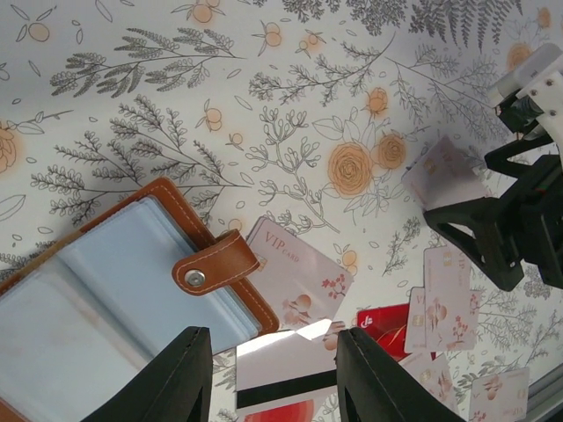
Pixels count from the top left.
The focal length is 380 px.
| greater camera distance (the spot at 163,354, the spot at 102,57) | the spot at 102,57 |
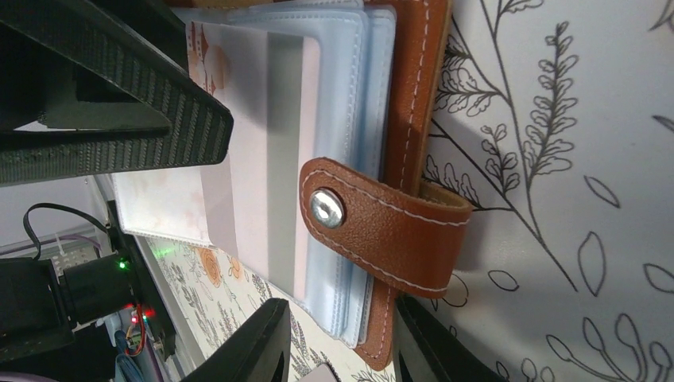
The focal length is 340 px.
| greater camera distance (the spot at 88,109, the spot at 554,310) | the spot at 88,109 |
